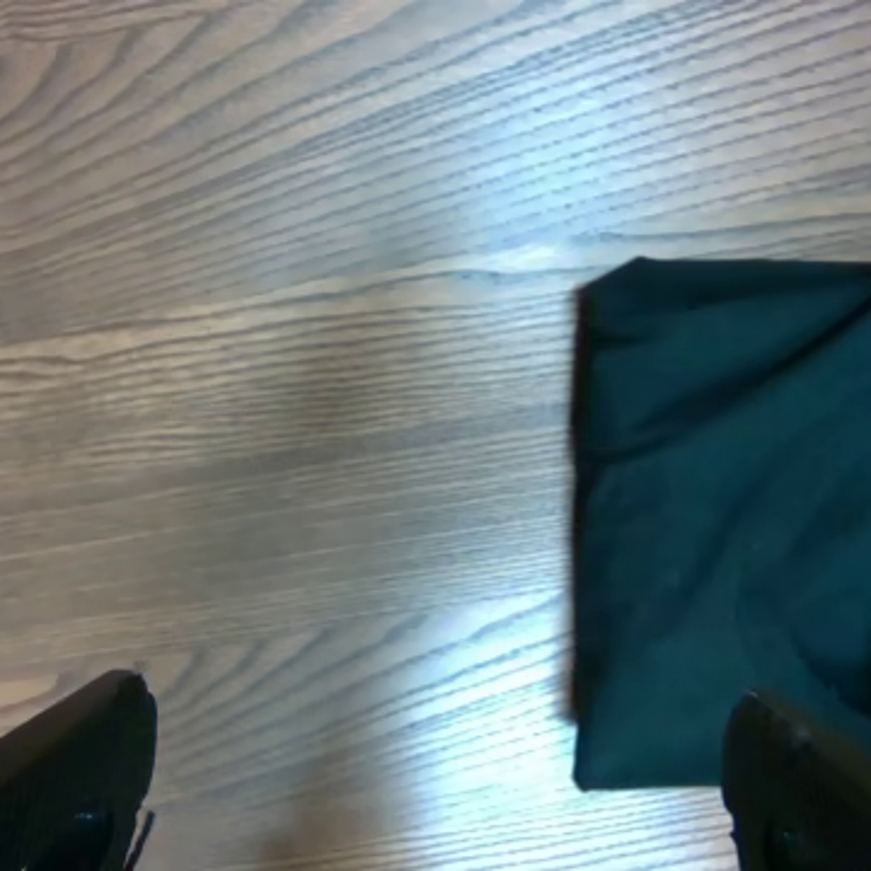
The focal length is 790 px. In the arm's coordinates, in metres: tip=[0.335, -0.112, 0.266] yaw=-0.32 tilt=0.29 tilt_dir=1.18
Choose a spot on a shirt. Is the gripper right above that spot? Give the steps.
Shirt: at (782, 485)
Where the gripper would land: (432, 411)
Offset right in the image ≈ 0.165 m
Offset up in the image ≈ -0.034 m
Image right, in the arm's axes = (cos(yaw), sin(yaw)) = (cos(-0.32), sin(-0.32)) = (0.949, -0.315)
Image up, in the arm's axes = (-sin(yaw), cos(yaw)) = (0.315, 0.949)
Move = offset right × image right + offset up × image up = 0.165 × (0.949, -0.315) + (-0.034) × (0.315, 0.949) = (0.146, -0.084) m
Goal = tip + move = (0.335, -0.112) + (0.146, -0.084) = (0.481, -0.196) m
Distance to move = √(0.146² + (-0.084)²) = 0.168 m
Lined up (within 0.02 m)? 0.168 ≥ 0.02, so no
